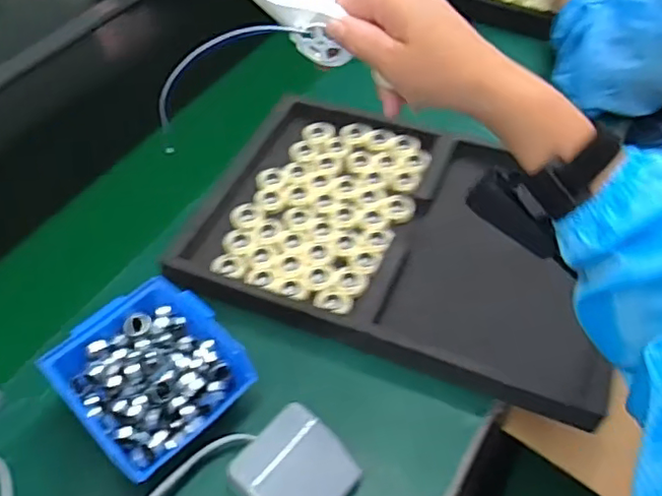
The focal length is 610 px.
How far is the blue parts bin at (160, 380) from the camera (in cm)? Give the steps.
Endpoints: (84, 427), (214, 314)
True size: about 14.6 cm
Size in the image = sqrt((214 - 84)^2 + (427 - 314)^2) = 172 px
Depth = focal length * true size / size in the image = 610 * 14.6 / 172 = 51.8 cm
